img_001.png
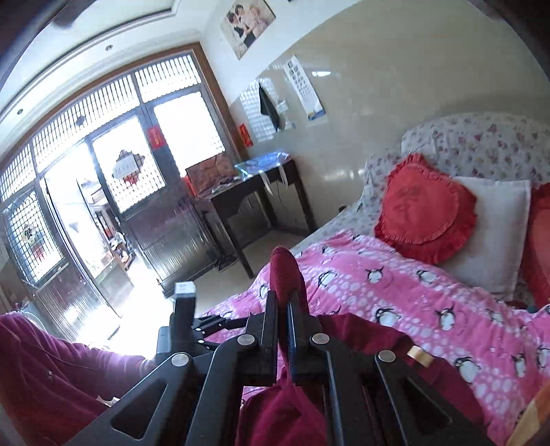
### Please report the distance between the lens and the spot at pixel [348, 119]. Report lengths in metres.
1.12 metres, roughly.

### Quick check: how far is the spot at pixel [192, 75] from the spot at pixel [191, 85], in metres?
They're about 0.16 metres apart.

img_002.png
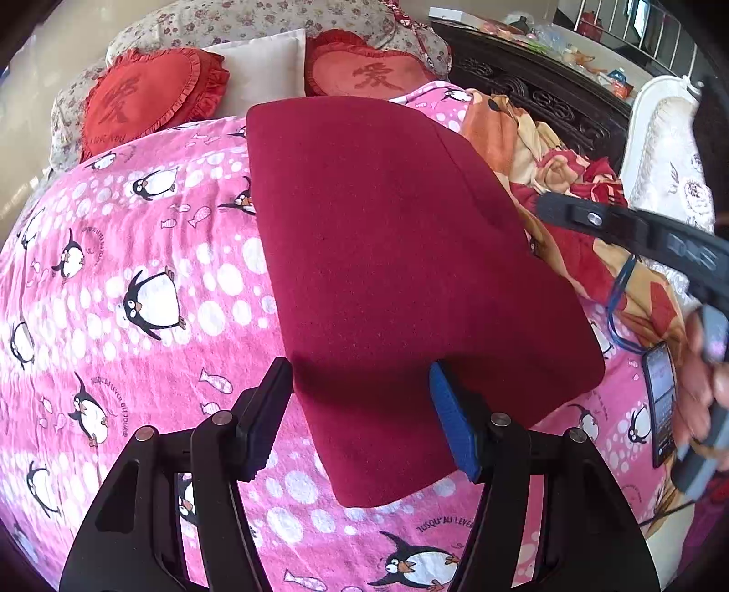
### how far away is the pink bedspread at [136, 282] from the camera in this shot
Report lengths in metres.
It's about 0.16 metres away.

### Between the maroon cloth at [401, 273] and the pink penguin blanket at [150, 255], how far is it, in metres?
approx 0.18 metres

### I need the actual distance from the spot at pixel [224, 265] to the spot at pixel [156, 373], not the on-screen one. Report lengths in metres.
About 0.09 metres apart.

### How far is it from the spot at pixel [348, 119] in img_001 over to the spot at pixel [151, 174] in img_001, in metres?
It comes to 2.01 metres.

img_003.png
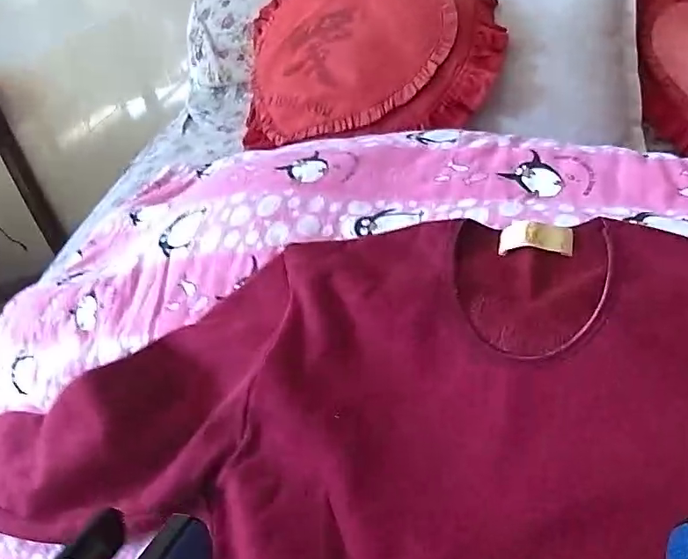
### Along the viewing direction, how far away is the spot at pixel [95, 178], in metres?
1.64 metres.

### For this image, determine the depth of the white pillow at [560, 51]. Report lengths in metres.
I'd estimate 0.66 metres.

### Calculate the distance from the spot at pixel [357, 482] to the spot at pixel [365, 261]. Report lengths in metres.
Somewhere around 0.14 metres.

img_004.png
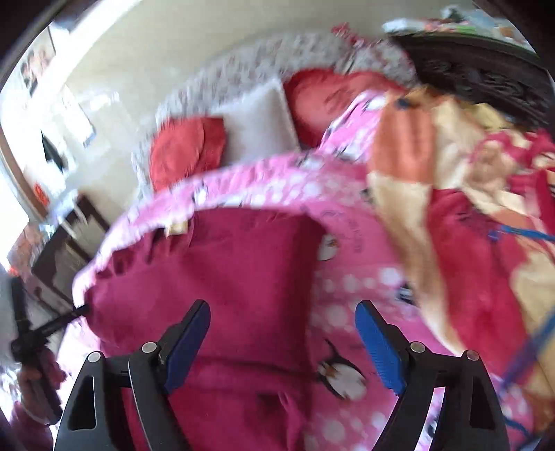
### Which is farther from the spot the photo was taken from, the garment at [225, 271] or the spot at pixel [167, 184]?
I'd go with the spot at pixel [167, 184].

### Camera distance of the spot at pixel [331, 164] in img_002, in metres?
It's 0.14 metres away.

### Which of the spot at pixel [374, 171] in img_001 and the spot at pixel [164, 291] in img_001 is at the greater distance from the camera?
I'd go with the spot at pixel [164, 291] in img_001.

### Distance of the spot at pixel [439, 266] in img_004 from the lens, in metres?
Estimated at 0.15 metres.

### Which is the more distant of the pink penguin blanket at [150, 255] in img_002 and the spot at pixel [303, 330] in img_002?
The pink penguin blanket at [150, 255] in img_002 is the farther one.

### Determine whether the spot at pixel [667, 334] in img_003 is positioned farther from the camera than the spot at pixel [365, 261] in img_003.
No.

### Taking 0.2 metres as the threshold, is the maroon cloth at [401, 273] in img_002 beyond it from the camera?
No.

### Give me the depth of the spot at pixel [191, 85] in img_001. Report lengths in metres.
That's 1.91 metres.

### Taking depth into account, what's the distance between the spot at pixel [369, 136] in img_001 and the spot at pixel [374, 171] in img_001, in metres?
They're about 0.40 metres apart.

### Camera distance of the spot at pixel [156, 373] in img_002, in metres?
Maybe 0.15 metres.

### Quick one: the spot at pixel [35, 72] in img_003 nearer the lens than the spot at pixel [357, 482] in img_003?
No.

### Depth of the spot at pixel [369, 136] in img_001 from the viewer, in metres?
It's 1.07 metres away.

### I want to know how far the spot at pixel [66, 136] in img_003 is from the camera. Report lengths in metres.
1.55 metres.

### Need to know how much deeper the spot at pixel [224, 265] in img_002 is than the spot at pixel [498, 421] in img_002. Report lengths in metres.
Around 0.10 metres deeper.

